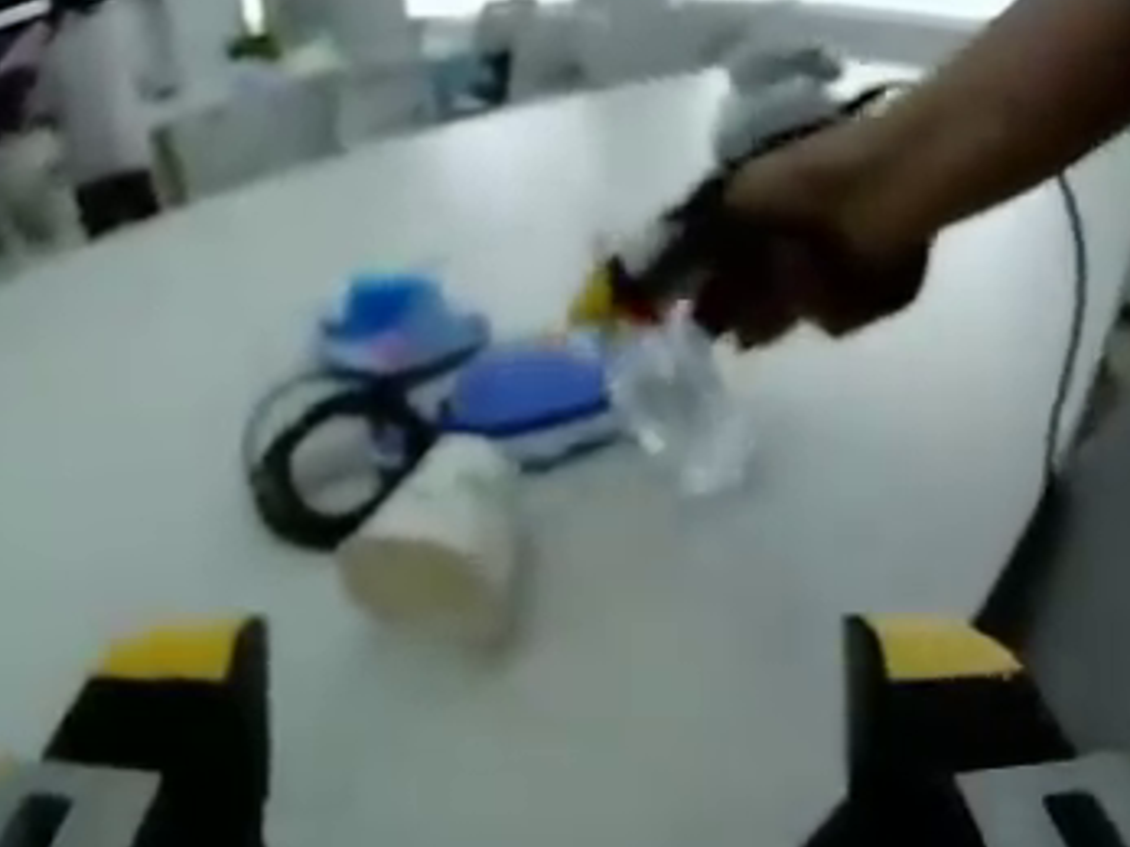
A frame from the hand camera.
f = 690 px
A ruler laid along the bottle near (669, 392) would read about 10 cm.
In reality, the bottle near (669, 392) is 5 cm wide.
In this photo, of the white cup near (431, 565) and the bottle near (669, 392), the more distant one is the bottle.
As the crow flies, the white cup near (431, 565) to the bottle near (669, 392) is 16 cm.
